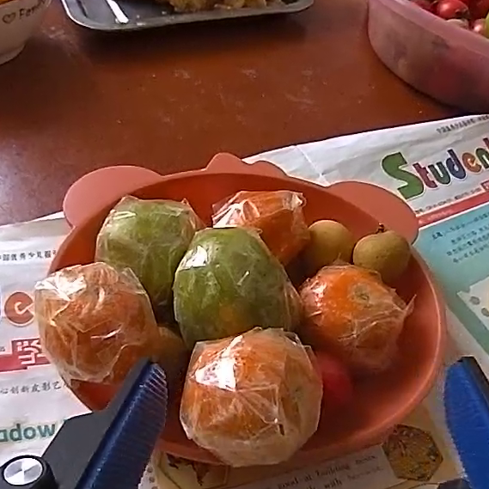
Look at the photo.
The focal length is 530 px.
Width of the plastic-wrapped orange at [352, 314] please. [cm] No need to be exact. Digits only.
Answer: 4
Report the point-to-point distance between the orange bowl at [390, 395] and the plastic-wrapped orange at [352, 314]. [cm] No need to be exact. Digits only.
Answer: 4
